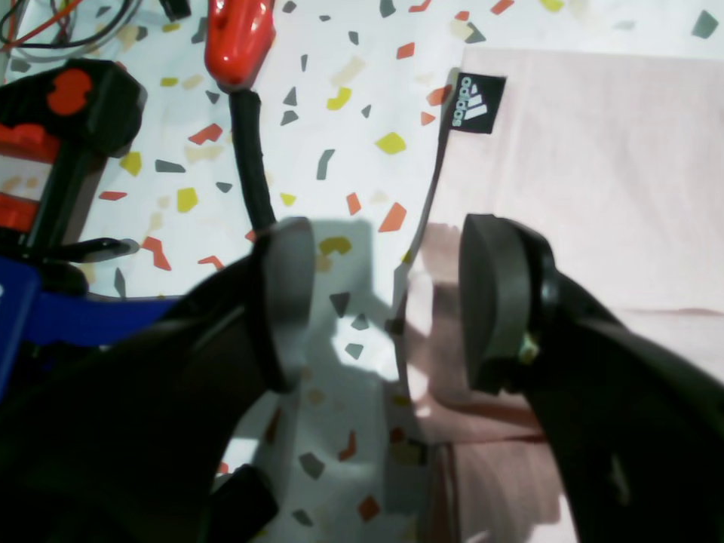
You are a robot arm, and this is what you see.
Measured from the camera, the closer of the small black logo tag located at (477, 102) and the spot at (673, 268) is the spot at (673, 268).
